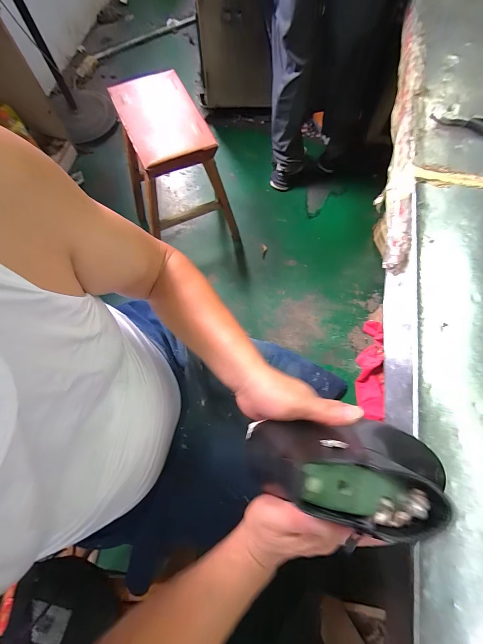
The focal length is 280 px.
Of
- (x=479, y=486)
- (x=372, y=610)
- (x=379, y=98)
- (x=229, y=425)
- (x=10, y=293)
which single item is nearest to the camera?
(x=10, y=293)

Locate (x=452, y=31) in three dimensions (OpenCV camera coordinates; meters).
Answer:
(0.478, -0.657, 0.638)

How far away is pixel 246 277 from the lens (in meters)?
1.235

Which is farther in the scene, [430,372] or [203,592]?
[430,372]

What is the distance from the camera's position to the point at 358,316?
1.127 metres

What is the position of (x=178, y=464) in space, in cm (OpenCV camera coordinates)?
(-10.6, 24.0, 46.8)

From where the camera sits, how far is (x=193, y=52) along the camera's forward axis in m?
1.750

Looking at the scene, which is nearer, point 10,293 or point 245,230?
point 10,293

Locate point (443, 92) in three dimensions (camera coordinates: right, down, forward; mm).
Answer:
(439, -499, 612)

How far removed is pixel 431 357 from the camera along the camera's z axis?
0.409m

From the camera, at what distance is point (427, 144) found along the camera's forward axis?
55.5 cm

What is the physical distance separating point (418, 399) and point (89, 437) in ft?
1.374

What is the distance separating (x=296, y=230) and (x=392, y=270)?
2.787ft

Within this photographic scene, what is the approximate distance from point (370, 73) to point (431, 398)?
3.897ft

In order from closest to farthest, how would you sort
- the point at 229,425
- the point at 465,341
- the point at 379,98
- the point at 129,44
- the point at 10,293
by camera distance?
1. the point at 10,293
2. the point at 465,341
3. the point at 229,425
4. the point at 379,98
5. the point at 129,44

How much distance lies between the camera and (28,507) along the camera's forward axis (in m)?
0.241

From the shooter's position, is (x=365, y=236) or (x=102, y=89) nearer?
(x=365, y=236)

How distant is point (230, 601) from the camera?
26.1cm

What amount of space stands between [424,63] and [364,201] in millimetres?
690

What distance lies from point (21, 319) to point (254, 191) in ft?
4.269

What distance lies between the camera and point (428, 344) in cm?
41.7

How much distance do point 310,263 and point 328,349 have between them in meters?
0.387

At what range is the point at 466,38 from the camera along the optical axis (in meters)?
0.631
